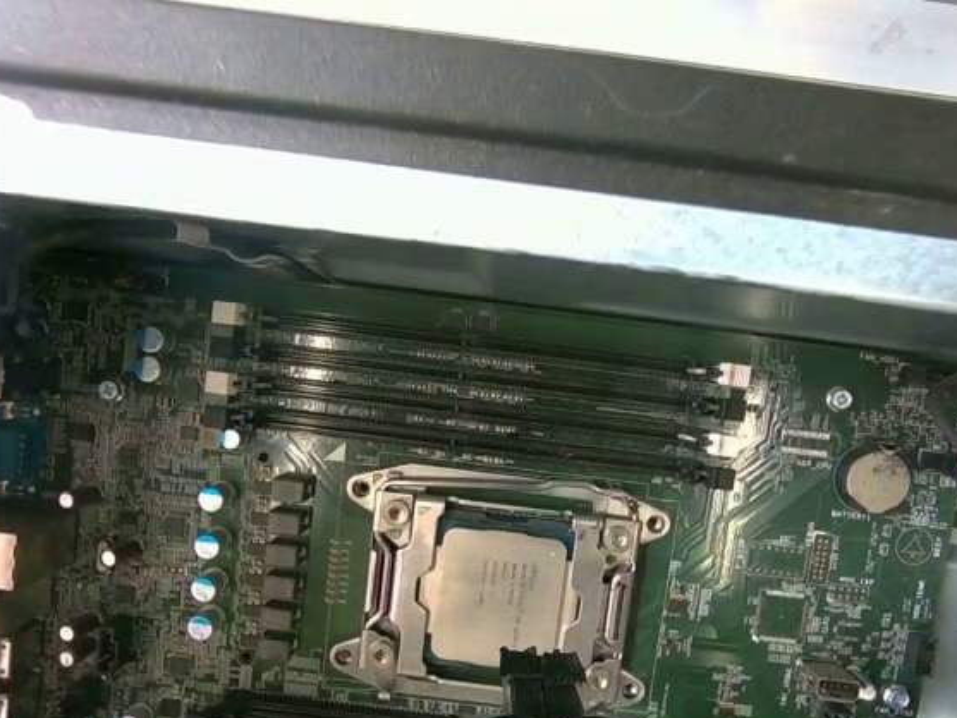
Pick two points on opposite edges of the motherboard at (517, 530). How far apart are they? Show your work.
Real size ≈ 28.8 cm
Edges: (73, 540), (951, 522)
Apparent size = √((951 - 73)² + (540 - 522)²) = 878 px
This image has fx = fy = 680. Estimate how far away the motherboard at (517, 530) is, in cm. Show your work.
Depth = focal length × real size / apparent size = 680 × 28.8 / 878 = 22.3 cm
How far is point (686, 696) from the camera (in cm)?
22.5
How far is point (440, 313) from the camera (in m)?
0.21
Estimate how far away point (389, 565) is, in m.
0.22
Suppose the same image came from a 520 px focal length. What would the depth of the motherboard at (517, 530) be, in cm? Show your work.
Depth = focal length × real size / apparent size = 520 × 28.8 / 878 = 17.1 cm
